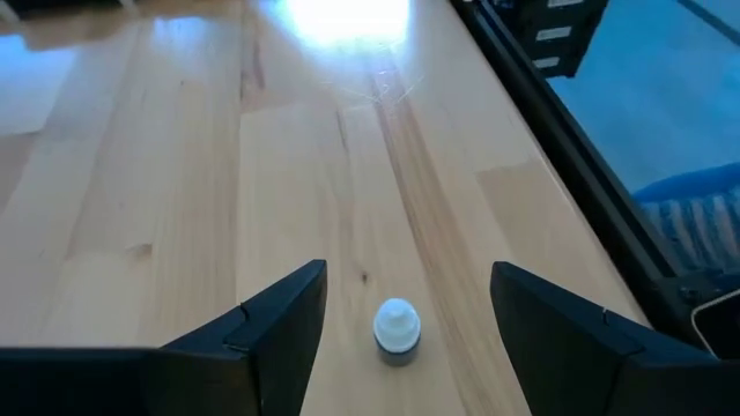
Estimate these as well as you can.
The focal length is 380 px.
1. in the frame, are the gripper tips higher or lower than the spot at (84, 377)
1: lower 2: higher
2
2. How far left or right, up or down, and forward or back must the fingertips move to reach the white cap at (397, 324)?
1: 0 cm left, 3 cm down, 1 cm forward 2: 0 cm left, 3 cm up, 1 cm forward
1
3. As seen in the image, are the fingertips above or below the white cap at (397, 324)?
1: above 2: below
1
